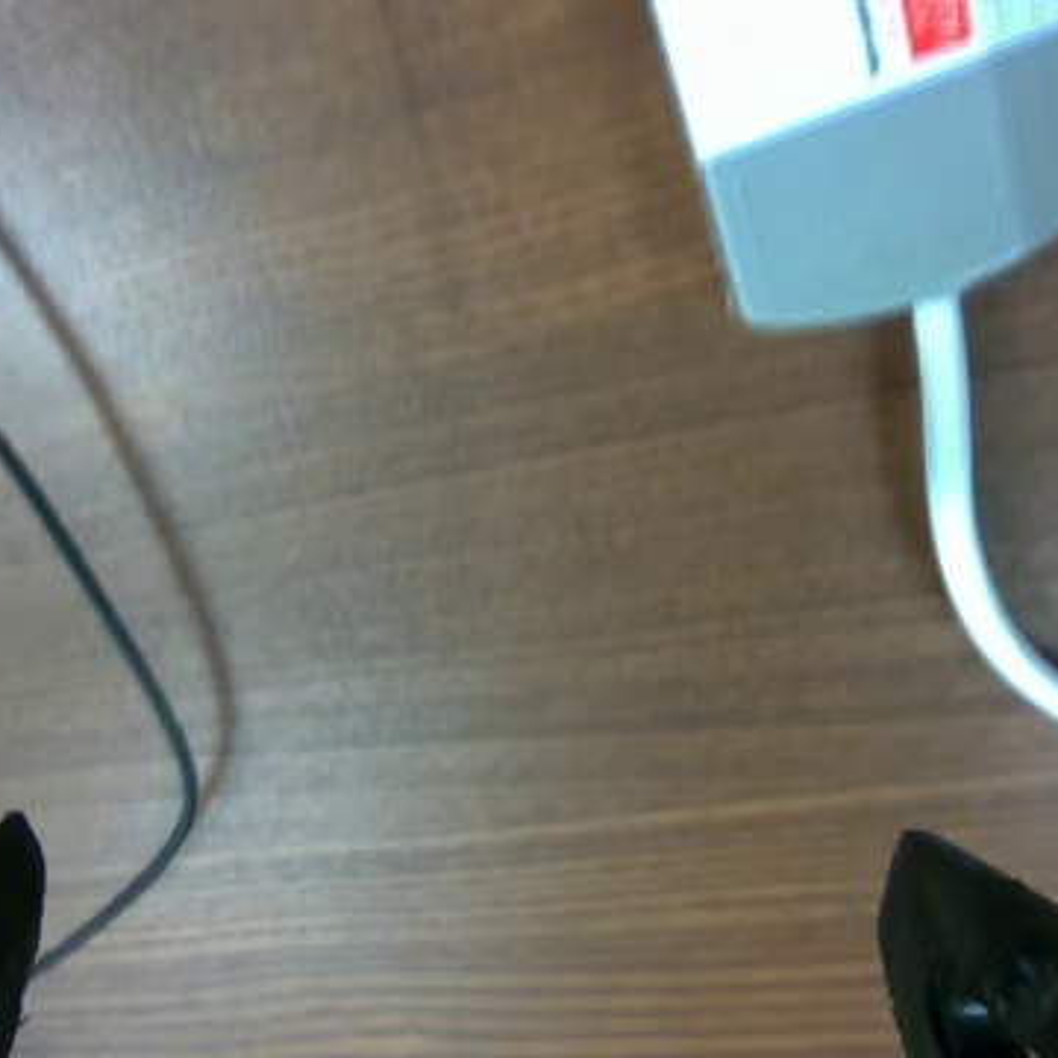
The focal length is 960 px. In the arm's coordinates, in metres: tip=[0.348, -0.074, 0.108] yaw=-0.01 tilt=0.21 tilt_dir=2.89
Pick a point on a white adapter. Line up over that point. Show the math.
White adapter: at (918, 130)
Where the gripper would land: (577, 486)
Error right in the image ≈ 0.051 m
Error up in the image ≈ 0.071 m
Image right, in the arm's axes = (cos(yaw), sin(yaw)) = (cos(-0.01), sin(-0.01)) = (1.000, -0.010)
Image up, in the arm's axes = (-sin(yaw), cos(yaw)) = (0.010, 1.000)
Move = error right × image right + error up × image up = 0.051 × (1.000, -0.010) + 0.071 × (0.010, 1.000) = (0.052, 0.070) m
New position = tip + move = (0.348, -0.074) + (0.052, 0.070) = (0.400, -0.004) m
Distance to move = √(0.052² + 0.070²) = 0.087 m
Already lined up (within 0.02 m)? 0.087 ≥ 0.02, so no
